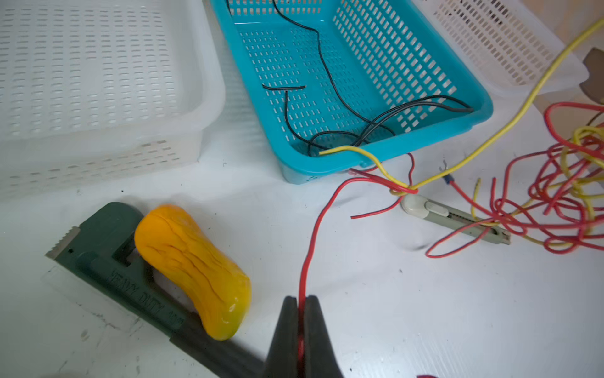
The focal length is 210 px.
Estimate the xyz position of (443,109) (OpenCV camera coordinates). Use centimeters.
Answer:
(17.9, -9.3, 26.6)

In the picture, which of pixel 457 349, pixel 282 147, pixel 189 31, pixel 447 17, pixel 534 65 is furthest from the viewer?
pixel 447 17

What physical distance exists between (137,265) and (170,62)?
24.6cm

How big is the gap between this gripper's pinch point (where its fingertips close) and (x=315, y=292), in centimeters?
13.3

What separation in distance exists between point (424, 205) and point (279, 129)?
0.22m

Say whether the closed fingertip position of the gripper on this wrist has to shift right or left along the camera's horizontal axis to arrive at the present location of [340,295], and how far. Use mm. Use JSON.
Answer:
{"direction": "right", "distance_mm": 41}

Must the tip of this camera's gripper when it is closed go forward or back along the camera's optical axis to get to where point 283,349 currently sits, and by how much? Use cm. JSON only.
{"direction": "back", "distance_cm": 3.0}

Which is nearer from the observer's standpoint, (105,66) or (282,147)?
(282,147)

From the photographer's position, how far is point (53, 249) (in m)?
0.17

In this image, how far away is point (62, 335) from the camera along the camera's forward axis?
0.540 feet

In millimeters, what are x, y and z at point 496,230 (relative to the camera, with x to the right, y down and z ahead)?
(267, 54, 288)

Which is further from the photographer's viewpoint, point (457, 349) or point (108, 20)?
point (108, 20)

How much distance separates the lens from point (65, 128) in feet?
0.73

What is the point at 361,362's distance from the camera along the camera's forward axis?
0.662ft

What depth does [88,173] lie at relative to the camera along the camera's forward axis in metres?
0.17

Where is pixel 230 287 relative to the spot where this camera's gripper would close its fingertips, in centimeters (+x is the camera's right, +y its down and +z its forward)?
(-5.5, 2.2, 7.1)

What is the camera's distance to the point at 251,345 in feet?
0.62

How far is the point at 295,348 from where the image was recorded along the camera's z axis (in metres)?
0.07

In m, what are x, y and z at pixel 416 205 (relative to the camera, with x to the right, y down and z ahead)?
(0.149, 0.021, 0.274)

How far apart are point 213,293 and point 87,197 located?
6.41 inches

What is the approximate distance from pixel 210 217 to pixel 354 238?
0.16 m

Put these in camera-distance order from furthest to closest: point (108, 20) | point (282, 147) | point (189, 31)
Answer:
point (108, 20), point (189, 31), point (282, 147)

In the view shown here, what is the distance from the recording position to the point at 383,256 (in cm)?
24.9

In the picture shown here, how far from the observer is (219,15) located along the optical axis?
0.621 feet

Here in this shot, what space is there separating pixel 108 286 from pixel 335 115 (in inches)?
12.14

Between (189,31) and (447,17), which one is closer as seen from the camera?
(189,31)

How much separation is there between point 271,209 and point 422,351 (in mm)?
211
